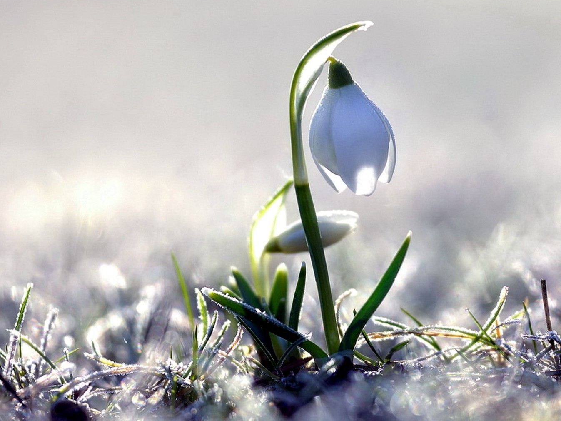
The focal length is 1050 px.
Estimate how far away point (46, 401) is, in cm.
17.3
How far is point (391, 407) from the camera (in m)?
0.161
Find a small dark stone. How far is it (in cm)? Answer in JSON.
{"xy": [68, 416], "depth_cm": 16.9}
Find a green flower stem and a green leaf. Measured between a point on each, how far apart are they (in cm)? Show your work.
Green flower stem: at (300, 167), depth ≈ 18.8 cm
Green leaf: at (263, 321), depth ≈ 18.5 cm
Offset in the image plane ≈ 2.8 cm
Depth offset = 18.8 - 18.5 = 0.3 cm
Distance = sqrt(offset in the image plane^2 + depth offset^2) = sqrt(2.8^2 + 0.3^2) = 2.8 cm
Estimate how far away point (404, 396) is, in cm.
16.3
